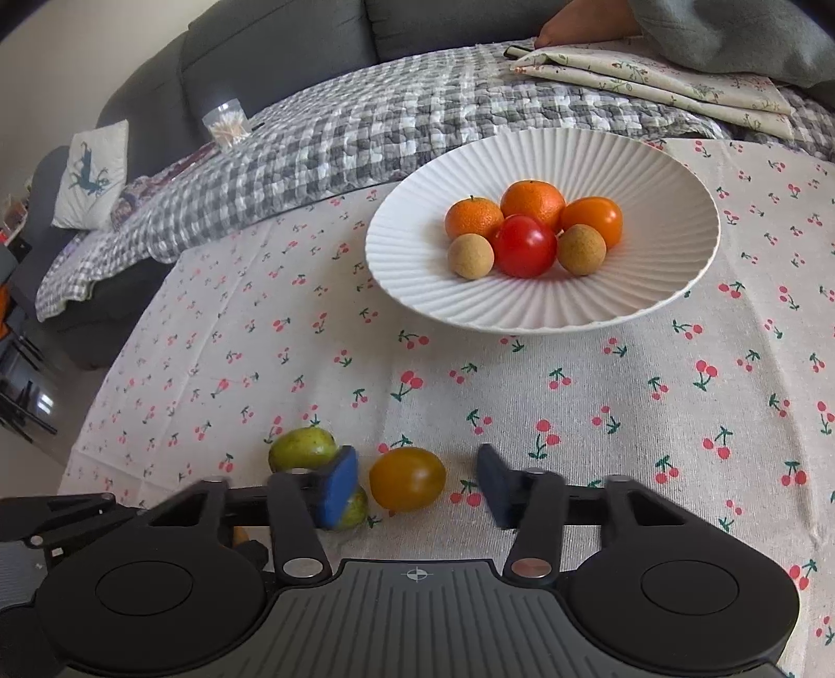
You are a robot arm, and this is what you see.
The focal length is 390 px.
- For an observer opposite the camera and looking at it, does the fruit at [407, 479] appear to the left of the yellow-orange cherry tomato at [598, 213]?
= no
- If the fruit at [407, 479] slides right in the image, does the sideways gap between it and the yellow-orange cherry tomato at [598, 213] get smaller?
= yes
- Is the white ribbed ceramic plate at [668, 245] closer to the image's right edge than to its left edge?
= yes
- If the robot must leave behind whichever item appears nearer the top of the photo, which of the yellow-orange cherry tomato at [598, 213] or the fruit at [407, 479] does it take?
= the fruit
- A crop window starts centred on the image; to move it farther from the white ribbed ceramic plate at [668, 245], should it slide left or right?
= left
